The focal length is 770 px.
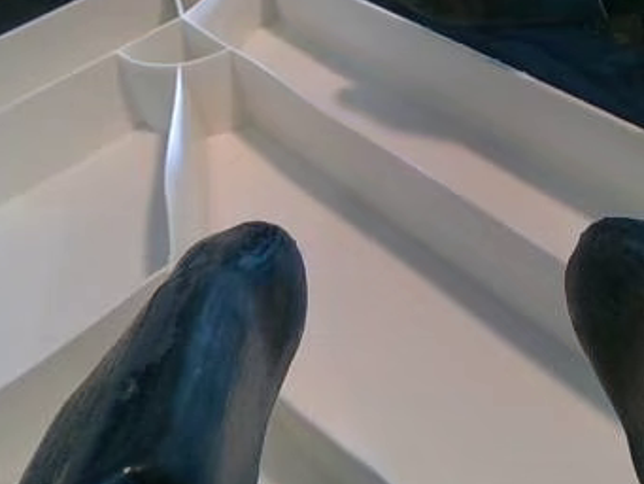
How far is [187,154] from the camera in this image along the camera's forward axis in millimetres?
248

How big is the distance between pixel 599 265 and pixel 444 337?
0.108 m

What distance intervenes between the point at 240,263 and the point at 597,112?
0.500ft

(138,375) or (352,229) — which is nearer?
(138,375)

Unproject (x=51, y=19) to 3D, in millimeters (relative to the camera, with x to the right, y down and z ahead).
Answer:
(-103, -85, 290)

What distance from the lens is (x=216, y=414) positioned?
70 millimetres

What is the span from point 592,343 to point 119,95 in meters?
0.226

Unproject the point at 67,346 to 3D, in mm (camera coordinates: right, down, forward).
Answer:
(-59, 24, 185)

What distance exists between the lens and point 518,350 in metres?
0.191

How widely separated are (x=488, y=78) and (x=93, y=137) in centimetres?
14.4

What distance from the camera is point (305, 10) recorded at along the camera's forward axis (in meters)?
0.304

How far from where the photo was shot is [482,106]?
24.2 centimetres

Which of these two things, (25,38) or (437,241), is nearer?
(437,241)

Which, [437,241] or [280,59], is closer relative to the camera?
[437,241]

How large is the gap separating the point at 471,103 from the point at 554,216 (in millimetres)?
48

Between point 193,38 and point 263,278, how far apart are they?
0.217 m

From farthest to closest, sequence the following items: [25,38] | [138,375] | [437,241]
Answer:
[25,38], [437,241], [138,375]

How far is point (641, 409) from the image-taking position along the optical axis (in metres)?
0.083

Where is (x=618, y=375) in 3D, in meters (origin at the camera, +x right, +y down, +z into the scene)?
(0.035, 0.016, 0.090)

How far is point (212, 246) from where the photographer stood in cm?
9.0

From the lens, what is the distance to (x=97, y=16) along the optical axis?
0.304 meters

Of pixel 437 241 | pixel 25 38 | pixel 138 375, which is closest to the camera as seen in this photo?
pixel 138 375

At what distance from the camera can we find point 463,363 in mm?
192
